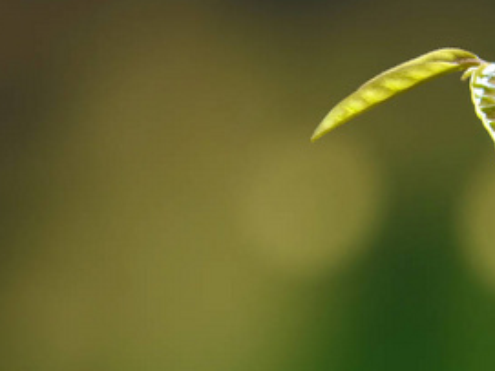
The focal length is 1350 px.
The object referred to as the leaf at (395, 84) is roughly 2.6 cm long.
